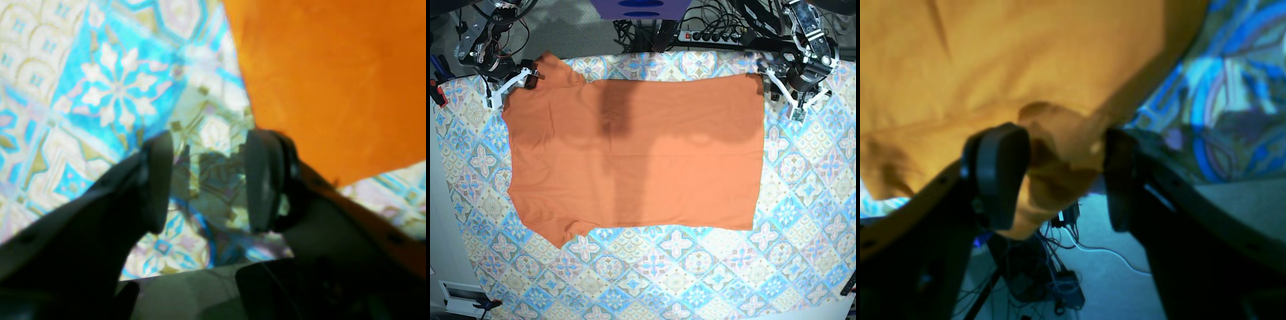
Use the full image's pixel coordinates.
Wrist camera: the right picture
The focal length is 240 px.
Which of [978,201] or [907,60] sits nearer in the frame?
[978,201]

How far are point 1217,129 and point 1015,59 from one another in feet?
0.331

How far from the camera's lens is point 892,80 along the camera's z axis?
0.137 metres

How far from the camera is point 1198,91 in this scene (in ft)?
0.366

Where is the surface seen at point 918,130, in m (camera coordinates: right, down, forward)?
(-0.095, -0.018, 0.142)

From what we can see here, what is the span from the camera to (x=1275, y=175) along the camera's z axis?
11.6 centimetres

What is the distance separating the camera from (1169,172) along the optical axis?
3.38 inches

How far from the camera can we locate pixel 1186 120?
11.6 centimetres

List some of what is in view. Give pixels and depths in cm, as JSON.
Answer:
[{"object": "T-shirt", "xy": [948, 75], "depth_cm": 12.8}]

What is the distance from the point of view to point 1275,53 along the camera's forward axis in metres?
0.102

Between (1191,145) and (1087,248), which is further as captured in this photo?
(1087,248)

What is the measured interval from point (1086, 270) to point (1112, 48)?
3.373ft

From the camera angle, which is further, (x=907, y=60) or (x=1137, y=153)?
(x=907, y=60)

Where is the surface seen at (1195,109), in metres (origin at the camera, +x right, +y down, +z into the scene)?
(0.055, -0.023, 0.114)

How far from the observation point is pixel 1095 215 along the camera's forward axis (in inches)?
36.83

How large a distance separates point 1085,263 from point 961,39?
1002 millimetres

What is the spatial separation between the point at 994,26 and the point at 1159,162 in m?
0.101

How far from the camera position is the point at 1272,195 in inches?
33.21
